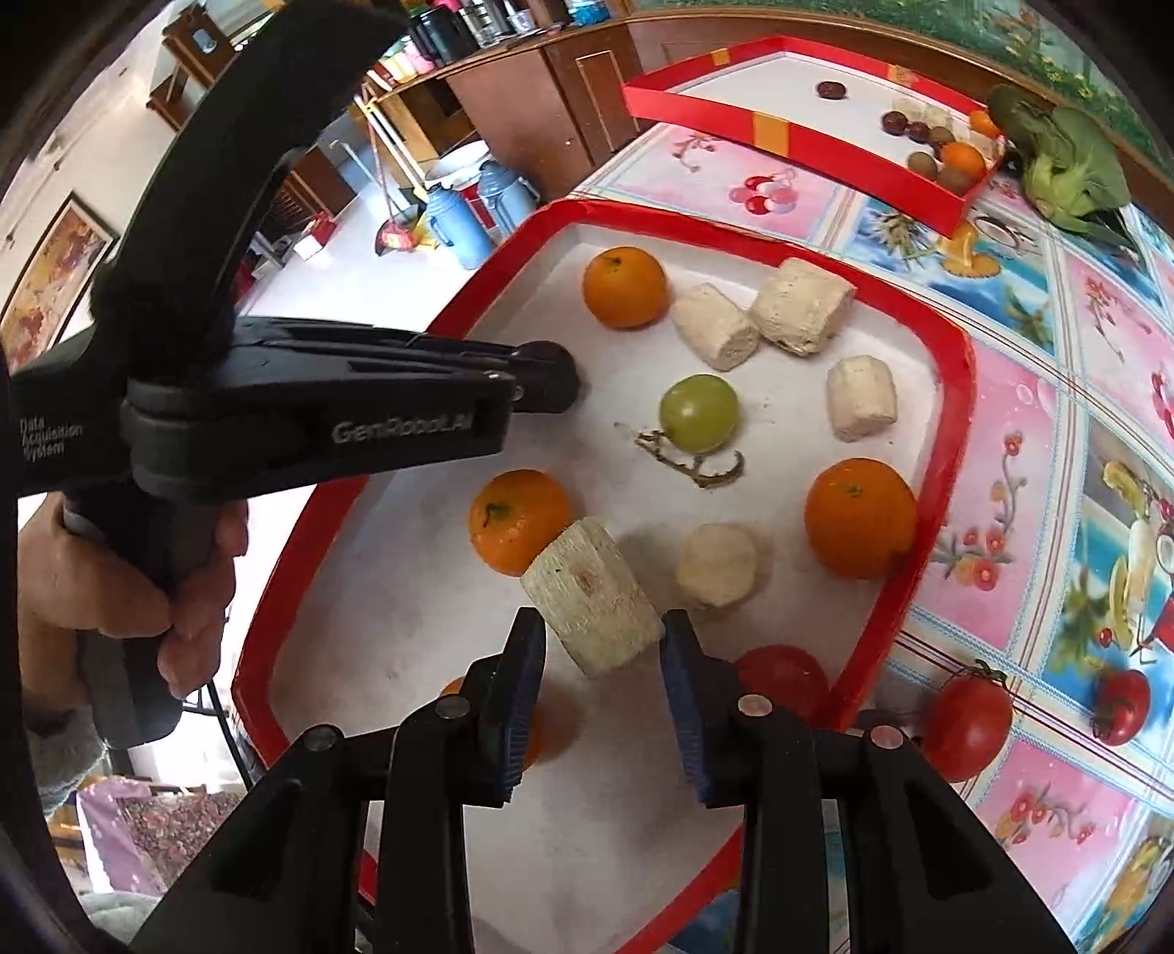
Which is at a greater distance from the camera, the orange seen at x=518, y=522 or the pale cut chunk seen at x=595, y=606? Depth comparison of the orange seen at x=518, y=522 and the pale cut chunk seen at x=595, y=606: the farther is the orange.
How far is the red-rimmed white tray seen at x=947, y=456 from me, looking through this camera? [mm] Along the camera's viewing axis, the red-rimmed white tray seen at x=947, y=456 is 115 millimeters out.
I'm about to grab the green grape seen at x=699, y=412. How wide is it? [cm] The width across the green grape seen at x=699, y=412 works out to 2.7 centimeters.
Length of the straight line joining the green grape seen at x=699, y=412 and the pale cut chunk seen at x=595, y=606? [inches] The distance separating the green grape seen at x=699, y=412 and the pale cut chunk seen at x=595, y=606 is roughly 2.8 inches.
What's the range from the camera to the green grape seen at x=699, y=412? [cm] Seen from the camera, the green grape seen at x=699, y=412 lies at a depth of 14.0 centimeters.
